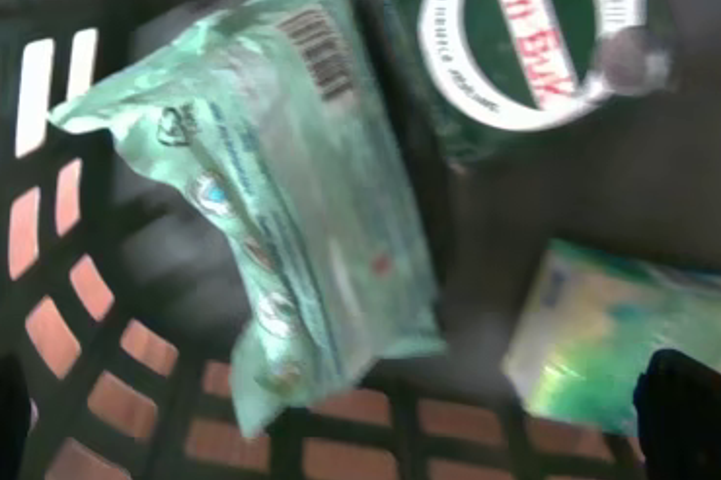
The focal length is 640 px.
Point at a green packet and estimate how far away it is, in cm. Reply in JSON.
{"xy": [246, 116], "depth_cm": 14.5}
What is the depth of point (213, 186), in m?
0.14
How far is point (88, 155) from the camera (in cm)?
17.5
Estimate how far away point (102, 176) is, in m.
0.18
